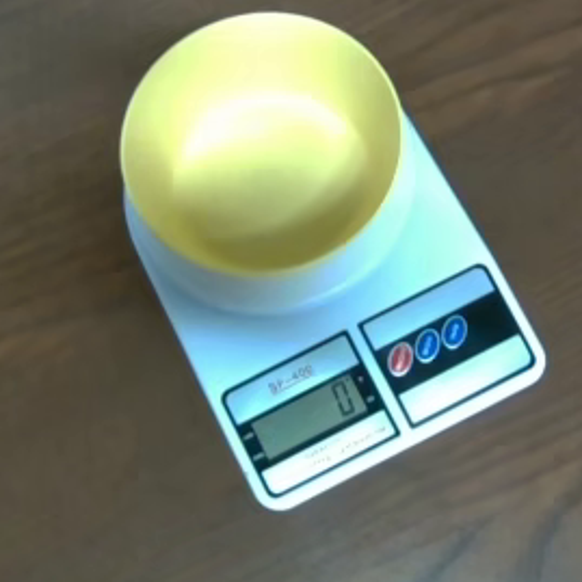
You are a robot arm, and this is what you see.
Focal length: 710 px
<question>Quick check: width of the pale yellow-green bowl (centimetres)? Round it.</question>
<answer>12 centimeters</answer>
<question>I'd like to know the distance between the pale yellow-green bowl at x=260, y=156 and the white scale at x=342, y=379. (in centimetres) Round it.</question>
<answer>11 centimeters</answer>
